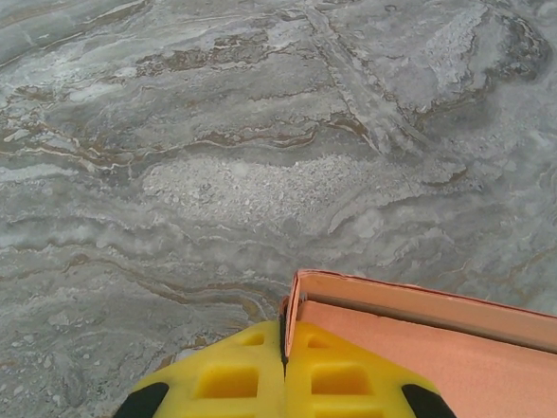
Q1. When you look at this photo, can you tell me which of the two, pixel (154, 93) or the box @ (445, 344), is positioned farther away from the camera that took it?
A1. Looks like pixel (154, 93).

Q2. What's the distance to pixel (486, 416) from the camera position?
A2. 91 millimeters from the camera.

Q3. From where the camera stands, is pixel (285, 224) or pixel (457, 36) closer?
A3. Pixel (285, 224), I think.

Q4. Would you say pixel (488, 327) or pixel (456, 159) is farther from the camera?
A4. That would be pixel (456, 159).

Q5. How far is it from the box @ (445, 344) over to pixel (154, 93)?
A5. Around 268 millimeters, point to point.

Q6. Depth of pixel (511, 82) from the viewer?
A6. 326 millimeters.

